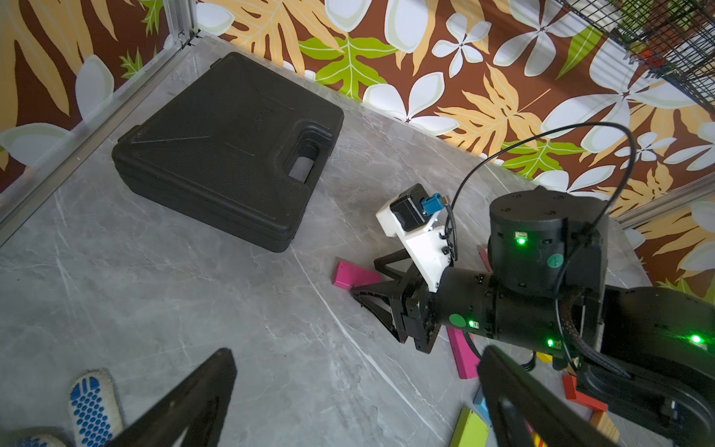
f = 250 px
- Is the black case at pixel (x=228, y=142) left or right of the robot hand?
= left
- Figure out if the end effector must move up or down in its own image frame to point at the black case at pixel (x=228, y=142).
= up
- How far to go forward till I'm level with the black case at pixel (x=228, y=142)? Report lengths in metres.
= 0.230
